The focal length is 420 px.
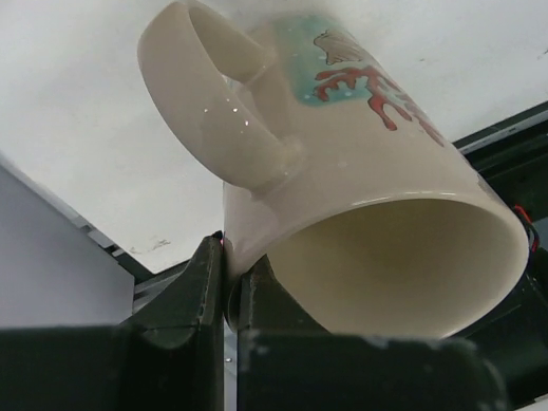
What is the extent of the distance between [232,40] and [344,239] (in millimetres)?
92

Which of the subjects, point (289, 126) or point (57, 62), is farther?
point (57, 62)

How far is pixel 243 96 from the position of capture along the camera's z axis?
5.86 inches

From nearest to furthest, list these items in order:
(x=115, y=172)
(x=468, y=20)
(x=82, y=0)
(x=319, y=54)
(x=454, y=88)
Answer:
1. (x=319, y=54)
2. (x=82, y=0)
3. (x=468, y=20)
4. (x=454, y=88)
5. (x=115, y=172)

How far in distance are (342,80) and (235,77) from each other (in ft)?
0.129

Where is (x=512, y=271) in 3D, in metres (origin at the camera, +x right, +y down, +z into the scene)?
(0.071, 0.019, 0.126)

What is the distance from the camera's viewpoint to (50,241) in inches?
12.34

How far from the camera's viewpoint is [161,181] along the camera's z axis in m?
0.287

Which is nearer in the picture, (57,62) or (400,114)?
(400,114)

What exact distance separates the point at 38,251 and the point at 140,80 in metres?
0.162

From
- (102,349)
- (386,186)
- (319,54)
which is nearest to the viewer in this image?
(102,349)

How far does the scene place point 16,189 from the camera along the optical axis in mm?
288

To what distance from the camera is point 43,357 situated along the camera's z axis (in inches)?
1.24

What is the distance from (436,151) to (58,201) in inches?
10.74

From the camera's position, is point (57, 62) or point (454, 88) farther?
point (454, 88)

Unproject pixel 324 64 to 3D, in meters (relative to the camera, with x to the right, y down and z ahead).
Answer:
(0.018, -0.049, 0.145)

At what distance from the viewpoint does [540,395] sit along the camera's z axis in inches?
8.05

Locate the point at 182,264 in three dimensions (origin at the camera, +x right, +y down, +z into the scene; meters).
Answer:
(-0.079, 0.051, 0.355)

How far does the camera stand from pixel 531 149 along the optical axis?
296 mm

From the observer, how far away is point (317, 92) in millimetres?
132

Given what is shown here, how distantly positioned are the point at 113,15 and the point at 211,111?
0.154 meters

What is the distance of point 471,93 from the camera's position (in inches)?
10.31

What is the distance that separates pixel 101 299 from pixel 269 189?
28.8 cm
